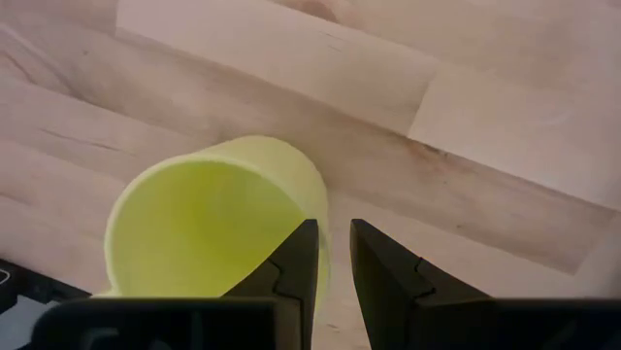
**Question:** Where is the yellow-green mug at [238, 200] left-right relative to the gripper fingers, and how far?
a: right 5.5 cm
b: left 5.5 cm
**Answer:** b: left 5.5 cm

**Question:** Please estimate how far the yellow-green mug at [238, 200] lies ahead of the gripper tips along its pointing axis.
a: 17.7 cm
b: 4.0 cm
c: 37.0 cm
d: 8.4 cm
**Answer:** d: 8.4 cm

